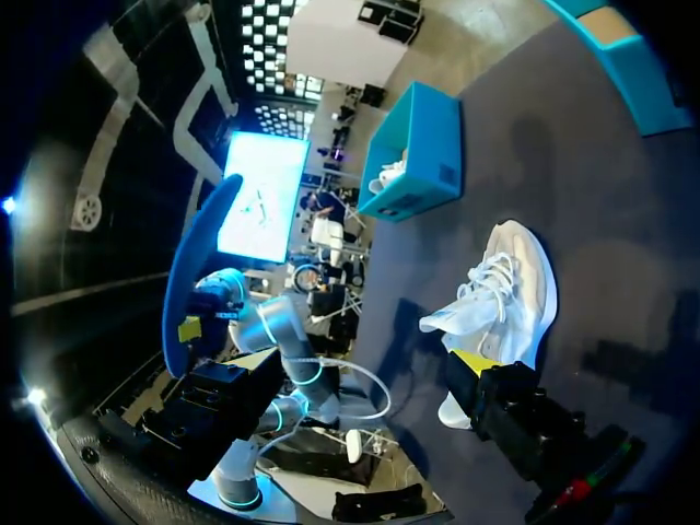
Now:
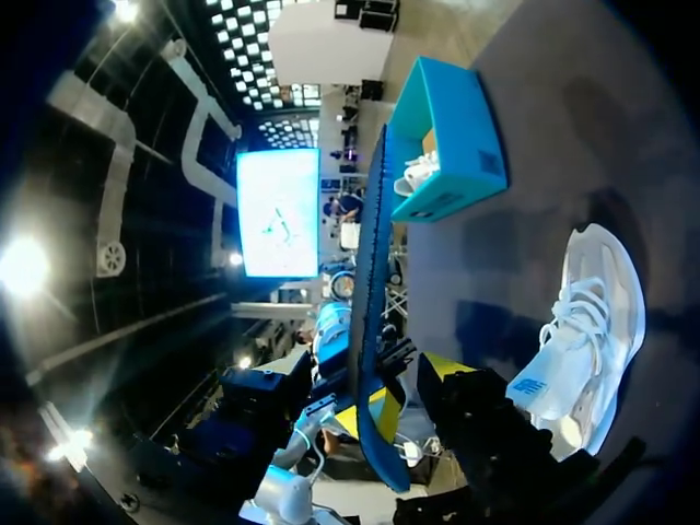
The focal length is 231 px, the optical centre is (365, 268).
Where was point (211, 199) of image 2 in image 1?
[193, 172]
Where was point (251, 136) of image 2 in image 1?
[245, 116]
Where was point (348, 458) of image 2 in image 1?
[290, 449]
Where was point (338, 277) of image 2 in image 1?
[302, 269]
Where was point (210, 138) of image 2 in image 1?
[206, 110]
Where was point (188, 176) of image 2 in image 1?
[177, 144]
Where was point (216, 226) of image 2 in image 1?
[192, 200]
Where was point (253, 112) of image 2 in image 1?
[253, 93]
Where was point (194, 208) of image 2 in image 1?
[175, 177]
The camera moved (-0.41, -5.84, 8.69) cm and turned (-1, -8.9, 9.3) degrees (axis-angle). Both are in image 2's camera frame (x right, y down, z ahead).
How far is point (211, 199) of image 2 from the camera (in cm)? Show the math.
Same point in image 1: (193, 172)
Lens distortion: too large to triangulate
Depth by eye ≈ 484.4 cm
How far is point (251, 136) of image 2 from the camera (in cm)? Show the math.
Same point in image 1: (245, 116)
Lens distortion: too large to triangulate
Depth by eye ≈ 565.4 cm
